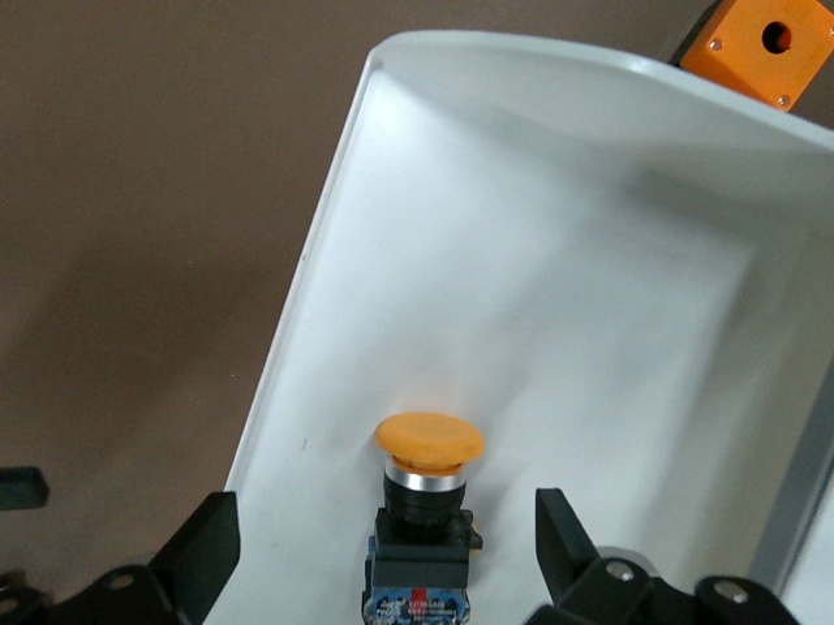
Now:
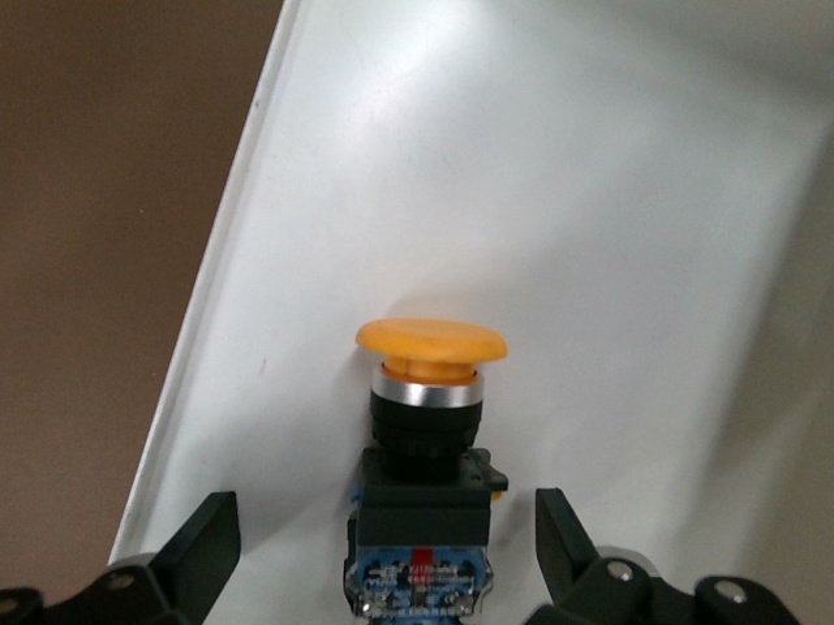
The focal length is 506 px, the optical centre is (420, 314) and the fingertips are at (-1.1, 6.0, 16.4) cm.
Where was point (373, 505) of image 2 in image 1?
[383, 559]
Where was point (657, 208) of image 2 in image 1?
[609, 323]
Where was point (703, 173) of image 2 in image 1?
[647, 294]
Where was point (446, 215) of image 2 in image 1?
[441, 334]
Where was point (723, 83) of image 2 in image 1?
[662, 226]
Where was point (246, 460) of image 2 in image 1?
[289, 514]
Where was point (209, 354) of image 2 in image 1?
[264, 436]
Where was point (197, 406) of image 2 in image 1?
[255, 473]
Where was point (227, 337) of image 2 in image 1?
[278, 423]
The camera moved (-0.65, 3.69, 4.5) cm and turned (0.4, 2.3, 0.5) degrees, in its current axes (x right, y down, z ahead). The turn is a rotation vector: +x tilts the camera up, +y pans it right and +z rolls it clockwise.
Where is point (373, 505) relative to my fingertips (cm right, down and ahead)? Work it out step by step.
Match in image 1: (383, 559)
Lens distortion: small
Corrected for the turn = (383, 559) rotated by (-0.4, -2.3, -0.5) degrees = (365, 565)
Parallax in y = 565 - 505 = 60 px
Pixels from centre = 565 - 314 = 251 px
Depth = (focal length * move down - pixels from centre * move ahead) / parallax = (506 * 3.69 - 251 * 4.5) / 60 = (1867.14 - 1129.5) / 60 = 737.64 / 60 = 12.3 cm
Right of the camera = (x - centre x) * depth / focal length = (373 - 420) * 12.3 / 506 = -1.1 cm
Down from the camera = (y - centre y) * depth / focal length = (505 - 314) * 12.3 / 506 = 4.6 cm
From the fingertips = (right, down, depth) - fingertips = (-1.1, 4.6, 12.3) - (-1.1, 6.0, 16.4) = (0.0, -1.4, -4.1) cm
Between the fingers? maybe
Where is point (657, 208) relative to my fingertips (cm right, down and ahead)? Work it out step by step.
Match in image 1: (609, 323)
Lens distortion: small
Corrected for the turn = (609, 323) rotated by (-0.4, -2.3, -0.5) degrees = (586, 325)
Parallax in y = 325 - 208 = 117 px
Pixels from centre = 325 - 314 = 11 px
Depth = (focal length * move down - pixels from centre * move ahead) / parallax = (506 * 3.69 - 11 * 4.5) / 117 = (1867.14 - 49.5) / 117 = 1817.64 / 117 = 15.5 cm
Right of the camera = (x - centre x) * depth / focal length = (657 - 420) * 15.5 / 506 = 7.3 cm
Down from the camera = (y - centre y) * depth / focal length = (208 - 314) * 15.5 / 506 = -3.2 cm
From the fingertips = (right, down, depth) - fingertips = (7.3, -3.2, 15.5) - (-1.1, 6.0, 16.4) = (8.4, -9.2, -0.9) cm
Between the fingers? no
